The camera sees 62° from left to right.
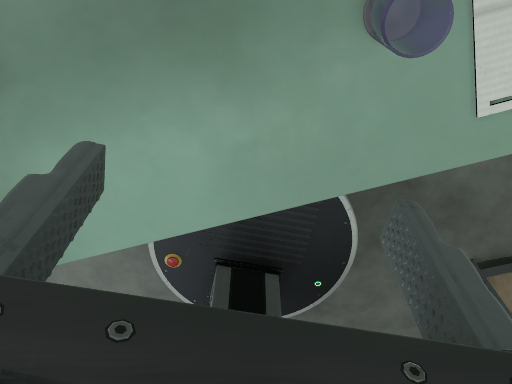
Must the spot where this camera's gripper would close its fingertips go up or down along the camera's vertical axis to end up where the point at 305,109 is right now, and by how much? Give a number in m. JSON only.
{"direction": "up", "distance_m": 0.083}

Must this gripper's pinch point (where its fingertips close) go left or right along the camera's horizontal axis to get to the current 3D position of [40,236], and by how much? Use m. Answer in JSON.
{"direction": "left", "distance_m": 0.052}

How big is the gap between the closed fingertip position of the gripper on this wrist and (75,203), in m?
0.064

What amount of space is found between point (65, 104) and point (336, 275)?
3.115 feet

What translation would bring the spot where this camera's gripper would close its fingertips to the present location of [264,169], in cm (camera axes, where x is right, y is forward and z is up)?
(1.1, 29.2, 2.5)

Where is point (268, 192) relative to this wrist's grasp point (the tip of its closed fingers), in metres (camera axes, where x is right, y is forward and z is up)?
(0.016, 0.306, 0.000)

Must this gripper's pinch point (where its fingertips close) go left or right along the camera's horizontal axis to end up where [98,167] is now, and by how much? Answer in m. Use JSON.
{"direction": "left", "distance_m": 0.053}

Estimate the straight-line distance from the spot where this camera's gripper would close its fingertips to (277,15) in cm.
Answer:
27.0

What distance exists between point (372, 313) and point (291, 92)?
1.422 metres

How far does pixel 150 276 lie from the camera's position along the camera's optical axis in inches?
61.34

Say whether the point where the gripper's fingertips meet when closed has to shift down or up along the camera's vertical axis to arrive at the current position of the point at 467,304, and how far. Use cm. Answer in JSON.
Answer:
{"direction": "down", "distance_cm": 3.0}

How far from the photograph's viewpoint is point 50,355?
0.205 feet

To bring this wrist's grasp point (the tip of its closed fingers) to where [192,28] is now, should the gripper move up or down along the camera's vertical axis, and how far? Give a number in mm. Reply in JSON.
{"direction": "up", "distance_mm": 150}

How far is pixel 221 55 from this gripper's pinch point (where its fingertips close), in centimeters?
26.9

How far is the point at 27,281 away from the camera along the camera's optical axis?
0.242ft

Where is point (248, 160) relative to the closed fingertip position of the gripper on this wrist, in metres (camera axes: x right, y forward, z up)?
(-0.006, 0.287, 0.034)

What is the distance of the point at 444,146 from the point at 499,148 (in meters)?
0.058

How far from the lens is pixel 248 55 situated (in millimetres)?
399

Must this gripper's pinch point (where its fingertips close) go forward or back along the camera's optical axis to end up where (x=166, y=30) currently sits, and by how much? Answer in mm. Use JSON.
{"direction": "forward", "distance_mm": 223}

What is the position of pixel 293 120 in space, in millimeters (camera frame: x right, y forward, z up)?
(38, 430, 72)
